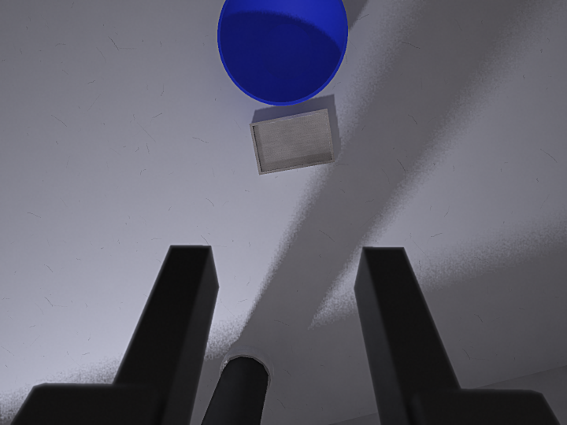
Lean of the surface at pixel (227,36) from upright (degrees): 15
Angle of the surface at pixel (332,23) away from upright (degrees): 30
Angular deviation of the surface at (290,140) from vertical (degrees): 90
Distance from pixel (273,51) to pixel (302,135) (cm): 11.8
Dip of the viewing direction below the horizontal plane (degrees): 76
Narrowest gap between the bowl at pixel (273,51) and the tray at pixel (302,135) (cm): 2.5
